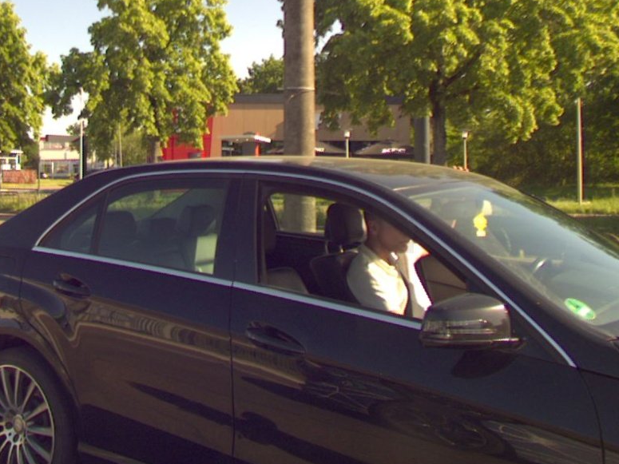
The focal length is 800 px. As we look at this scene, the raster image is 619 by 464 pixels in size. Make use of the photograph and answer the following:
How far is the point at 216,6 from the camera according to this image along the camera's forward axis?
32751 millimetres

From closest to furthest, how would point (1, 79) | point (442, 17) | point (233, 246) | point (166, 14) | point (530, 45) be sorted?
point (233, 246) → point (442, 17) → point (530, 45) → point (166, 14) → point (1, 79)

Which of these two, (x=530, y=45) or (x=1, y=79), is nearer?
(x=530, y=45)

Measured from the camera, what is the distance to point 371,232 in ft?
13.7

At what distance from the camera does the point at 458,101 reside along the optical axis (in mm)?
27641

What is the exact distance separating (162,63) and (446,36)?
46.3 ft

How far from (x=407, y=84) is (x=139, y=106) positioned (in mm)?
9759

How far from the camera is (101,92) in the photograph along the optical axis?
29220 mm

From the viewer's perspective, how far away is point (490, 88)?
23778 mm

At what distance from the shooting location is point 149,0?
3054 centimetres

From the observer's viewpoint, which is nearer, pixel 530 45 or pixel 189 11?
pixel 530 45

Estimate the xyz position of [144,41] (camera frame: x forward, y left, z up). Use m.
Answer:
(33.38, 7.03, 7.95)

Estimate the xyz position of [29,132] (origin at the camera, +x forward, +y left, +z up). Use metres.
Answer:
(37.81, 13.86, 4.69)

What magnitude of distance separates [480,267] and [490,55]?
20.7m

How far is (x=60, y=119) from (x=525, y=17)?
16858 millimetres

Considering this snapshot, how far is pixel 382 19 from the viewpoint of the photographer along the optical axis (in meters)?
23.6

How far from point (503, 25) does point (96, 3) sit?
1770 centimetres

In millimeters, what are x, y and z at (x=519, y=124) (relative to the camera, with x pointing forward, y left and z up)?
(27876, -6567, 3458)

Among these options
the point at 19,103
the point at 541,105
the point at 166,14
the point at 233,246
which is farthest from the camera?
the point at 19,103

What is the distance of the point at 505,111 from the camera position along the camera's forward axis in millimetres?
27726

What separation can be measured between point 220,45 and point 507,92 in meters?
11.0

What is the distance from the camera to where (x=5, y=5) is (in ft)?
127

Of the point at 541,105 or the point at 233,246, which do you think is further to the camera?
the point at 541,105
